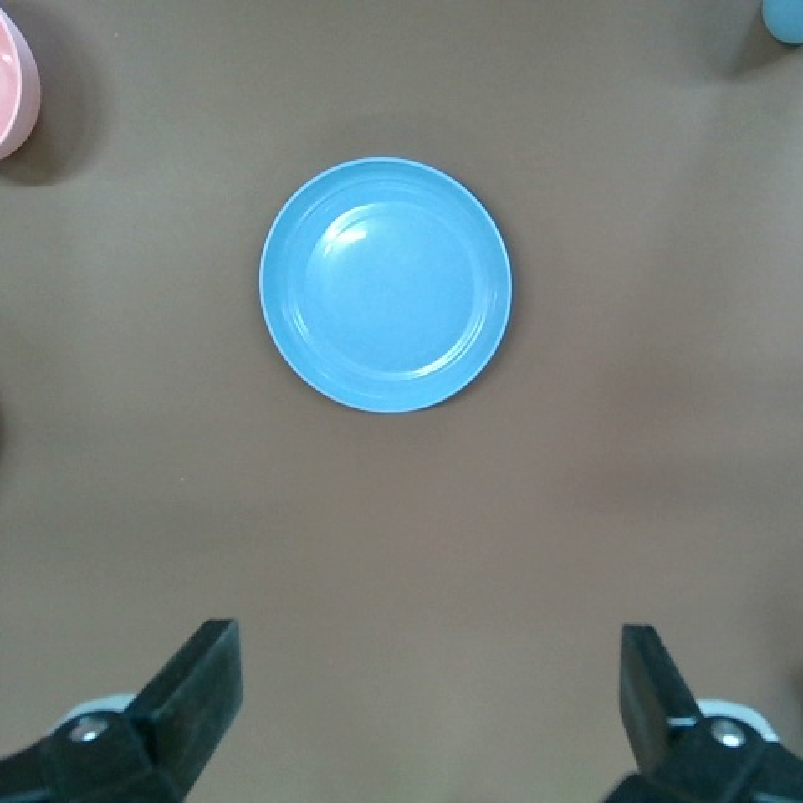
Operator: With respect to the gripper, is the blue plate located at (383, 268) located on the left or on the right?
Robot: left
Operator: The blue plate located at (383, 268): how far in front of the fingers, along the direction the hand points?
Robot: approx. 37.5 centimetres
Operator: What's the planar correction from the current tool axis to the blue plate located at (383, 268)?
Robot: 6.2 centimetres to the left, 12.7 centimetres up
